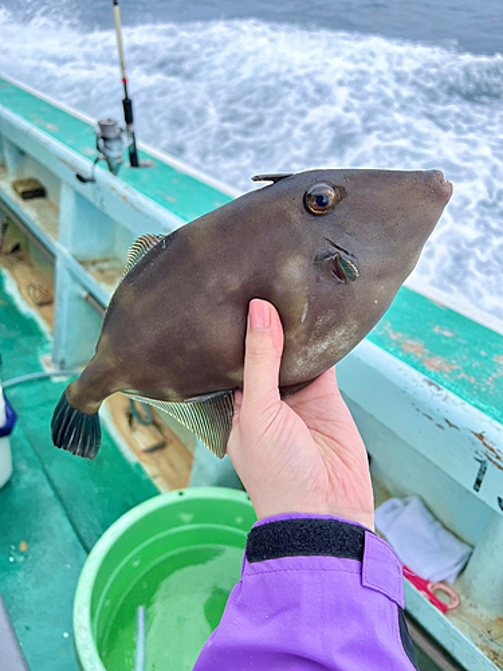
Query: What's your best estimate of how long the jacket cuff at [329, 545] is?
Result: 11.1 cm
